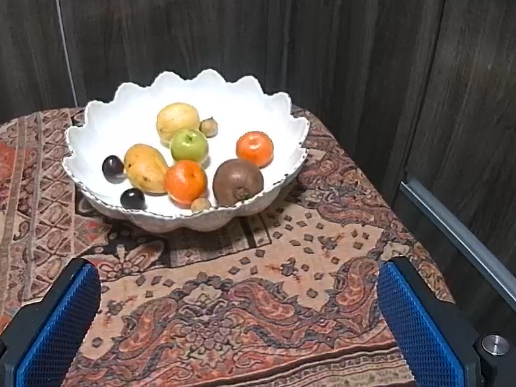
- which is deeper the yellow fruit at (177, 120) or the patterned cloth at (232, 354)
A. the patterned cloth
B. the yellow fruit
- B. the yellow fruit
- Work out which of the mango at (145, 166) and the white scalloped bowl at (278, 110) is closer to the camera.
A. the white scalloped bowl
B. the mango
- B. the mango
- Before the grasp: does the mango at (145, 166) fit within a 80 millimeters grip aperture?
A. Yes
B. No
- A. Yes
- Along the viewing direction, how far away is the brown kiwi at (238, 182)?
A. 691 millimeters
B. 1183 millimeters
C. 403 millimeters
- C. 403 millimeters
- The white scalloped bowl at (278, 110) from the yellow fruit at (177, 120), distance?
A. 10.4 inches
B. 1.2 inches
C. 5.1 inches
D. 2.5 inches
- C. 5.1 inches
